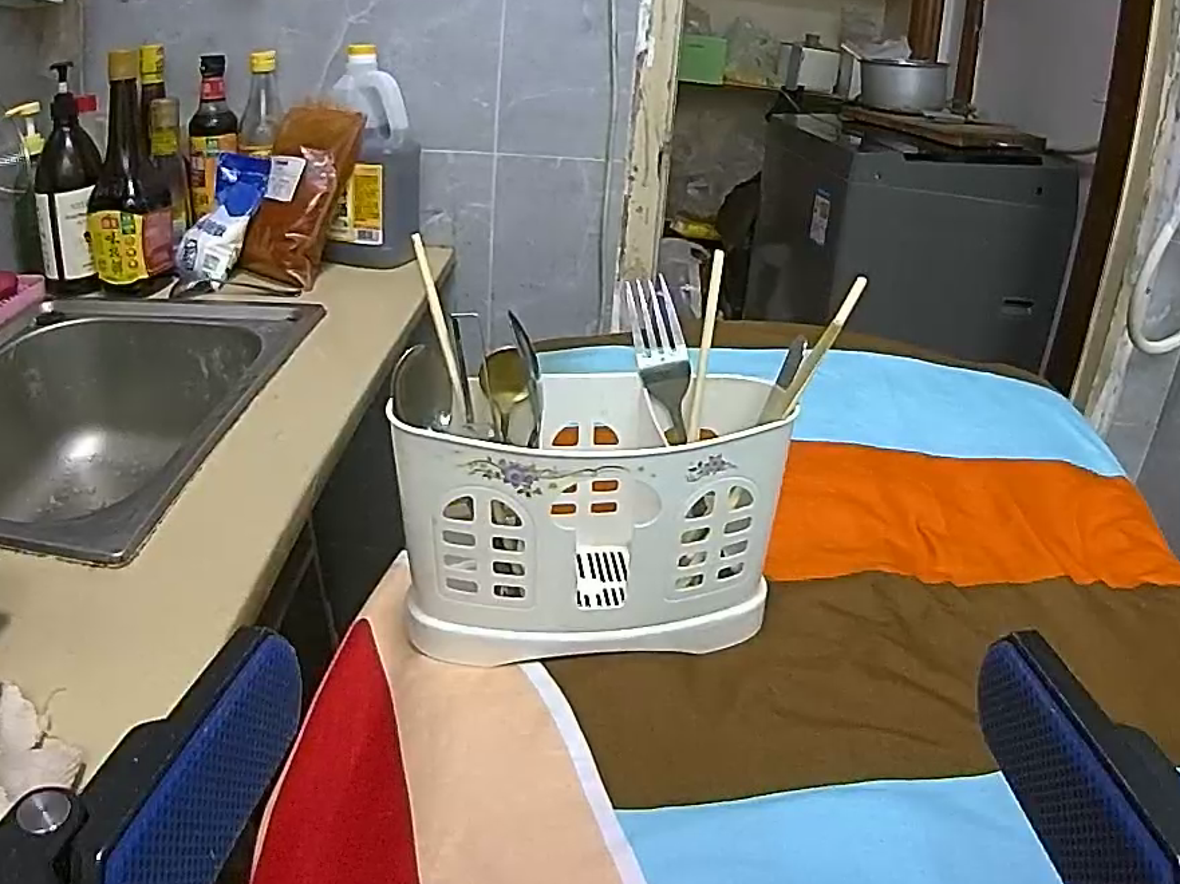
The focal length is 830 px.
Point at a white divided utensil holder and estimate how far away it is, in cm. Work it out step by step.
Position in the image: (590, 540)
Endpoints: (405, 526), (775, 503)
Size in the image = √((775 - 405)² + (526 - 503)²) = 371 px
Real size ≈ 17.3 cm
Depth = focal length × real size / size in the image = 830 × 17.3 / 371 = 38.7 cm
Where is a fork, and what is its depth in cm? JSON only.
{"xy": [642, 304], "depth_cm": 41.3}
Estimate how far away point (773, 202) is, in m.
1.723
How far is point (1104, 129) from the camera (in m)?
1.063
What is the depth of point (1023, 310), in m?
1.471
